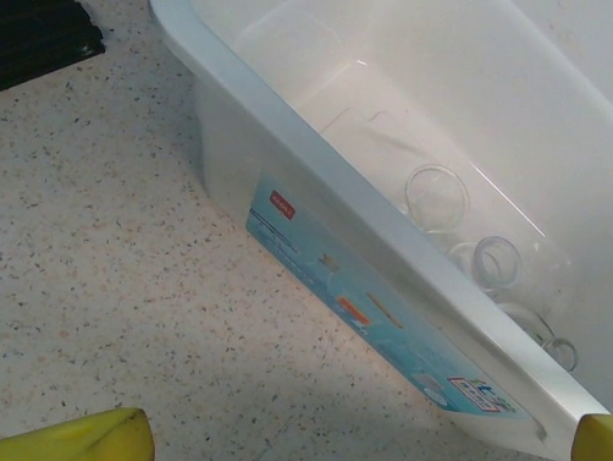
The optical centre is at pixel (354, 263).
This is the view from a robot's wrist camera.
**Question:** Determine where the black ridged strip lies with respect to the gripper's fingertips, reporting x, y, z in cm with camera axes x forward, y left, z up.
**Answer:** (20.9, 21.4, 18.6)

